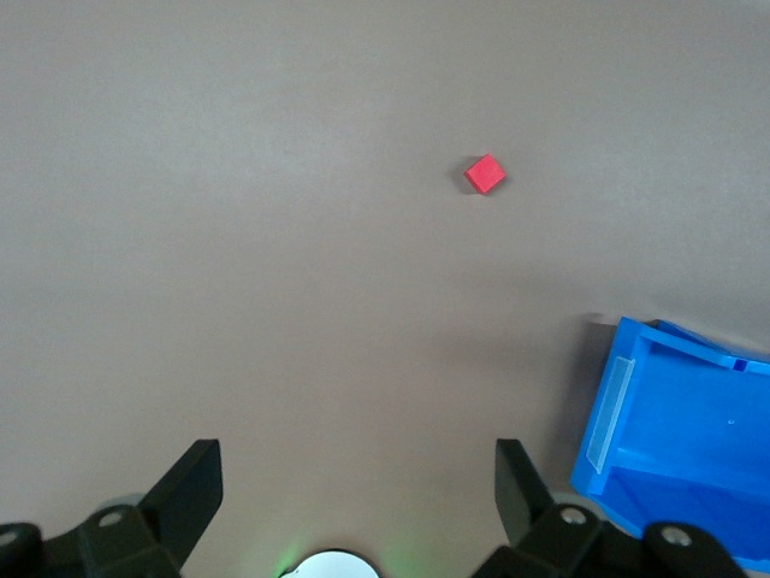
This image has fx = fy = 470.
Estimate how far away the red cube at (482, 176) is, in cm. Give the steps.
True size ≈ 3.9 cm
Opposite edges: (473, 185), (497, 163)
Size in the image = √((497 - 473)² + (185 - 163)²) = 33 px
Distance = focal length · true size / size in the image = 470 · 3.9 / 33 = 55.5 cm
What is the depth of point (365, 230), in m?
0.605
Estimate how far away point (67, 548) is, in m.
0.103
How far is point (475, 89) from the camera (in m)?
0.571
